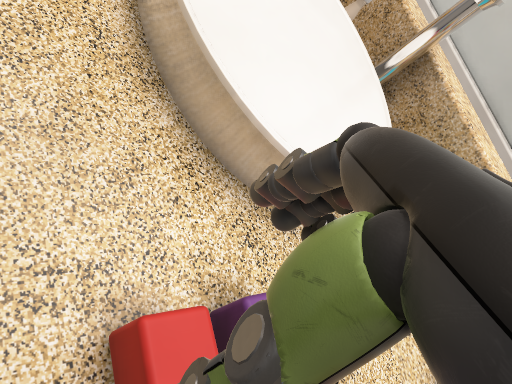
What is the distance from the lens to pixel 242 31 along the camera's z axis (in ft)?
1.567

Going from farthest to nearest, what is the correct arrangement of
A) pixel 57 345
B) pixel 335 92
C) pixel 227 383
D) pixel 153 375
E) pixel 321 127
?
pixel 335 92
pixel 321 127
pixel 57 345
pixel 153 375
pixel 227 383

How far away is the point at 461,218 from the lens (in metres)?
0.075

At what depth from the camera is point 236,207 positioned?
47.5 cm

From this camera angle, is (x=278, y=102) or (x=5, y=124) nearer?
(x=5, y=124)

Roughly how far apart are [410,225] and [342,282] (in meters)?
0.018

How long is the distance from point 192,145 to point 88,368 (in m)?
0.252

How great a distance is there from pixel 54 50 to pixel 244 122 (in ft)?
0.653

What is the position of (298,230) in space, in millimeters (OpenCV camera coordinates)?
(54, 49, 526)

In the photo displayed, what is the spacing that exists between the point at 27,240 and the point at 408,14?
75.7 cm

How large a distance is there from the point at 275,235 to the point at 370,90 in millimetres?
296

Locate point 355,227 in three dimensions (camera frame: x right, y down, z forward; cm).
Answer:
(2.2, 0.8, 9.1)

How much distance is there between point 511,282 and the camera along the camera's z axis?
0.062m

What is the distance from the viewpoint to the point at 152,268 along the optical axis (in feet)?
1.228

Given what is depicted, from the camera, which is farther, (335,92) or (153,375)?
(335,92)

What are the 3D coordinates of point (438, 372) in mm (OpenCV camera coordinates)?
(31, 30, 70)

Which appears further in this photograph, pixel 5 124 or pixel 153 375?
pixel 5 124

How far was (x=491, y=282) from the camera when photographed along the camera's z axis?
0.208 ft

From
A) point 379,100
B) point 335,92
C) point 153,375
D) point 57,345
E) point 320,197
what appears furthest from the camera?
point 379,100

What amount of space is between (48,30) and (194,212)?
232 mm

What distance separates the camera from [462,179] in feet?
0.281

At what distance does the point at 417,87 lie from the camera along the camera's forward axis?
0.772m

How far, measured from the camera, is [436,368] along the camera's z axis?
0.231ft
